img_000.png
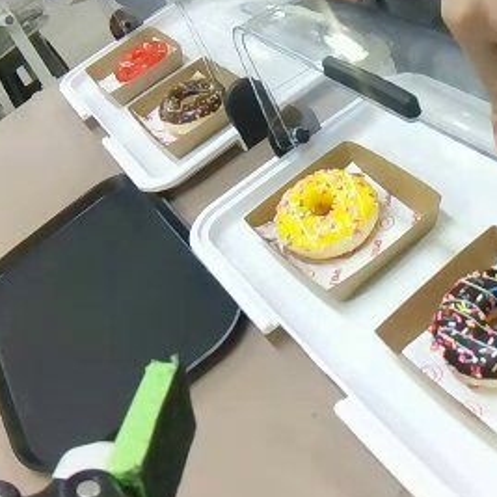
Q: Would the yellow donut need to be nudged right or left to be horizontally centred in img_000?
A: Left.
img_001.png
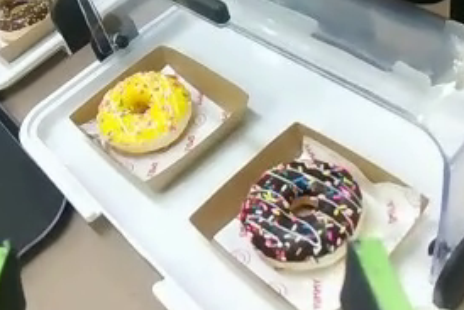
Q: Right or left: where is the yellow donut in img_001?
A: Left.
